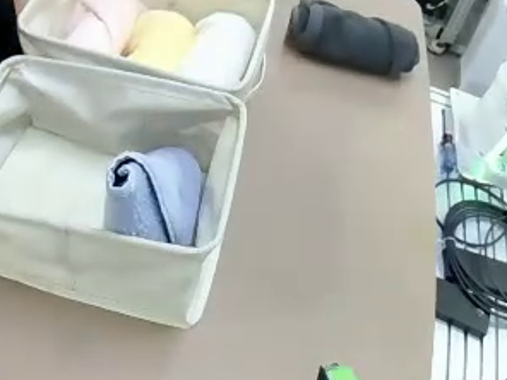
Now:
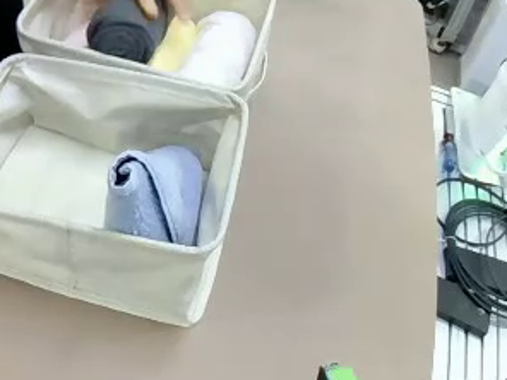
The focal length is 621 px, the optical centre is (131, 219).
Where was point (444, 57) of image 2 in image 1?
[443, 58]
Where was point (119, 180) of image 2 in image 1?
[117, 181]
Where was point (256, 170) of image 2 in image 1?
[254, 171]
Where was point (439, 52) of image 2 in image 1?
[438, 53]
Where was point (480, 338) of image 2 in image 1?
[479, 338]
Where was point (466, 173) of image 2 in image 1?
[465, 174]
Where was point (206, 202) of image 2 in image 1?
[204, 203]
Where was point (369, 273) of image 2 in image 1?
[367, 273]
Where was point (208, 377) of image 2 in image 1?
[206, 378]
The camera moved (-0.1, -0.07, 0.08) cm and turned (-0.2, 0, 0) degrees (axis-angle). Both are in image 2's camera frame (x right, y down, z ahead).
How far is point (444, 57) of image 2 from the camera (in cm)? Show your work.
Same point in image 1: (443, 58)
Lens distortion: too large to triangulate
Estimated depth ≈ 233.2 cm
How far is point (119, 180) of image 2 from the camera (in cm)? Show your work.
Same point in image 1: (117, 181)
Lens distortion: small
Corrected for the turn = (117, 181) rotated by (0.2, 0, 0) degrees = (117, 179)
Disparity in x = 117 - 119 = -2 px, too small to triangulate
Estimated depth ≈ 52.1 cm
